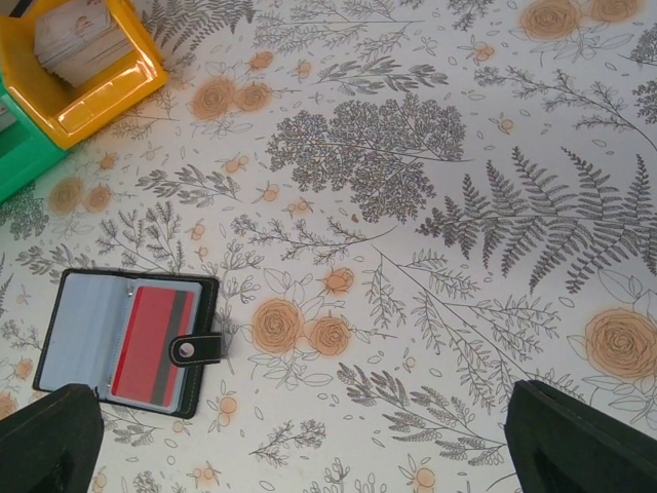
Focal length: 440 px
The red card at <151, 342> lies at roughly 32.7 centimetres from the camera.
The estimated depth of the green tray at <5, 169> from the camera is 38.5 centimetres.
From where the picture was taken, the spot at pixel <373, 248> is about 31.7 centimetres away.
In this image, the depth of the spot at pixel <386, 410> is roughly 28.1 centimetres.
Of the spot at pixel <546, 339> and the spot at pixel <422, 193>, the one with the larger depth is the spot at pixel <422, 193>.
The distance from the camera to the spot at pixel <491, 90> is 33.2 centimetres.
